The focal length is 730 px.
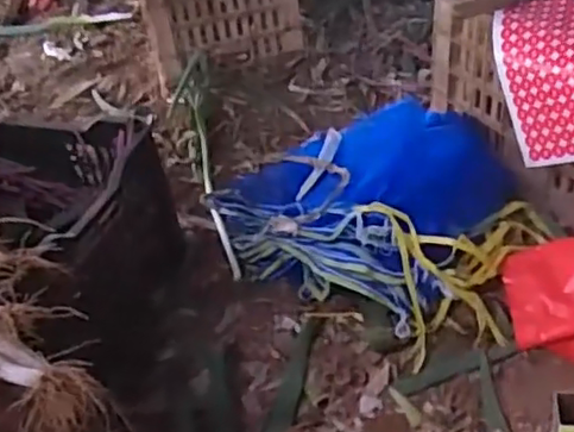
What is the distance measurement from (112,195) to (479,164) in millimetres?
588

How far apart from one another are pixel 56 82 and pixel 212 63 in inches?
14.70

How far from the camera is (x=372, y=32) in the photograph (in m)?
1.629

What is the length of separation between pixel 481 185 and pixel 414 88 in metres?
0.379

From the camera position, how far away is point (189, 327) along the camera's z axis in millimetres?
1109

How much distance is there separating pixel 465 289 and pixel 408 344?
11.1 centimetres

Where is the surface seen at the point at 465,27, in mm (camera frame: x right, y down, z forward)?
(294, -310, 1176)

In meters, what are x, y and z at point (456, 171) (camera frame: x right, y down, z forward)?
(0.275, -0.071, 1.171)

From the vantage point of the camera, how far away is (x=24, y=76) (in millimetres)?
1718

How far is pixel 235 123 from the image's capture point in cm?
147.3

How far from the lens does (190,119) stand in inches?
57.76

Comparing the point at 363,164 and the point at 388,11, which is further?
the point at 388,11

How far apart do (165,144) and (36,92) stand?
1.399 ft

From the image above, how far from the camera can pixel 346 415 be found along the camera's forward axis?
3.254ft

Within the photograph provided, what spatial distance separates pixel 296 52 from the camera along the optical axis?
1540 mm

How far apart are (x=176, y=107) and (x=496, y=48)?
27.07 inches

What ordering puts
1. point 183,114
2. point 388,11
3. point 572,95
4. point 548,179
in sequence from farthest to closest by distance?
point 388,11 → point 183,114 → point 548,179 → point 572,95

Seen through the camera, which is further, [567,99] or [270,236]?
[270,236]

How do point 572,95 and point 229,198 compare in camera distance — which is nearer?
point 572,95

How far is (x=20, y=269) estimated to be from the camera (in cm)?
84.7

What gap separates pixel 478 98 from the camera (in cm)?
123.2

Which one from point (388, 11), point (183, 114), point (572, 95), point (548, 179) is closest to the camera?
point (572, 95)

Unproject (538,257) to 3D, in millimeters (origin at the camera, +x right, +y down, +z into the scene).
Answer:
(361, 60, 1040)
